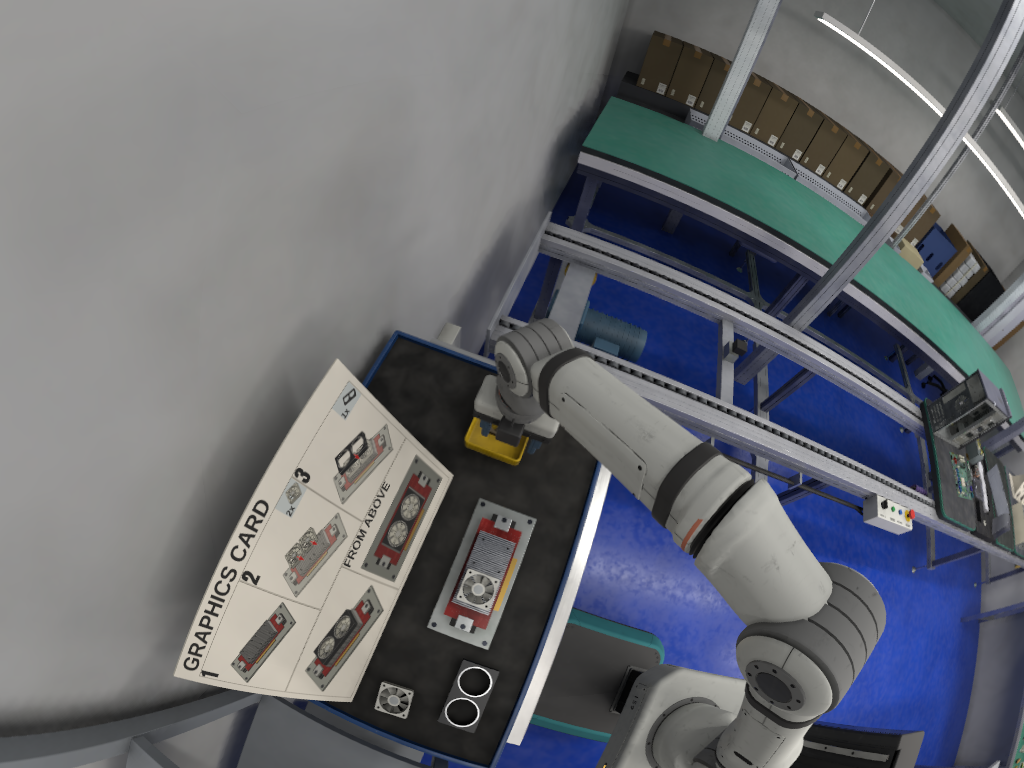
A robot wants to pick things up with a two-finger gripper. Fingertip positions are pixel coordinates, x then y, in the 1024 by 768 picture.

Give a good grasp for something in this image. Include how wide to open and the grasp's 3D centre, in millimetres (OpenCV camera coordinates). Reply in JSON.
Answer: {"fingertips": [[443, 686], [494, 703]], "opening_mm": 83, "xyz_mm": [-65, 471, 476]}

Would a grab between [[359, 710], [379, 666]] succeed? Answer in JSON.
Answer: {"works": false, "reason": "misses"}

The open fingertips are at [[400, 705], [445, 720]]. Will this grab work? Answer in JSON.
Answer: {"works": false, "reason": "finger_hits_object"}

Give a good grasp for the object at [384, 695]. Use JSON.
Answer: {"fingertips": [[370, 692], [418, 707]]}

